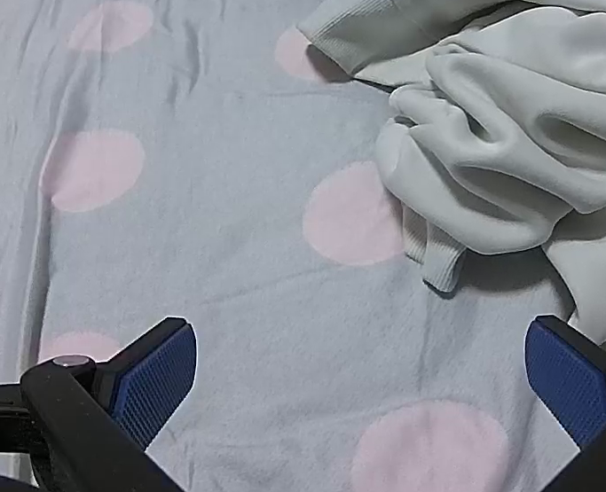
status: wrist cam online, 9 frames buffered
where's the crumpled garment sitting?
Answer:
on the spotted sheet
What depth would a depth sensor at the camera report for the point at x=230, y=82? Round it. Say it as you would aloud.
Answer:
forty-three centimetres
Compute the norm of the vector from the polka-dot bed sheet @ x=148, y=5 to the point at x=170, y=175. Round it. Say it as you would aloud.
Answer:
nineteen centimetres
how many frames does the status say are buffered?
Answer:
The status says 9 frames are buffered.
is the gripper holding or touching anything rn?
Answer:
No, the jaws are open and nothing is between them.
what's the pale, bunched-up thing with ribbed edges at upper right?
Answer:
a crumpled garment, maybe a sweatshirt
